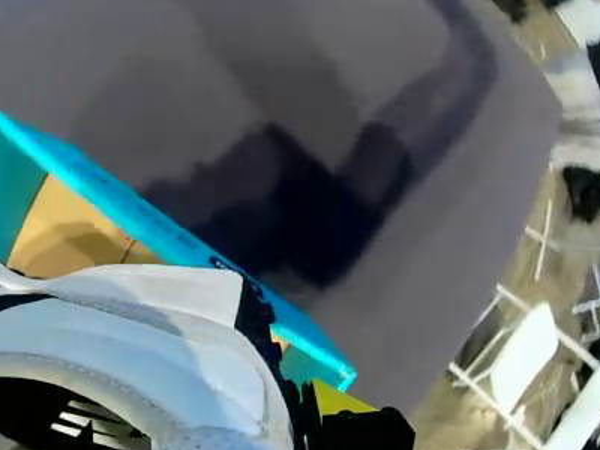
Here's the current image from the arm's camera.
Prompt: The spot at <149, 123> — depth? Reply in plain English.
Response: From the viewpoint of this photo, the spot at <149, 123> is 0.316m away.

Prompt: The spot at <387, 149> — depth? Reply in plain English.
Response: From the viewpoint of this photo, the spot at <387, 149> is 0.376m away.

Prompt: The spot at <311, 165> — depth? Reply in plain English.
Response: From the viewpoint of this photo, the spot at <311, 165> is 0.355m away.

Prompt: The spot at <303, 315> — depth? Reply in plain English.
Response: From the viewpoint of this photo, the spot at <303, 315> is 0.332m away.

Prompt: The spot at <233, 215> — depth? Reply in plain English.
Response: From the viewpoint of this photo, the spot at <233, 215> is 0.337m away.

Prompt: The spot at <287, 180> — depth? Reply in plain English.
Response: From the viewpoint of this photo, the spot at <287, 180> is 0.350m away.

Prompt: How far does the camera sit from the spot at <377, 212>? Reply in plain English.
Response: The image puts the spot at <377, 212> at a depth of 0.373m.

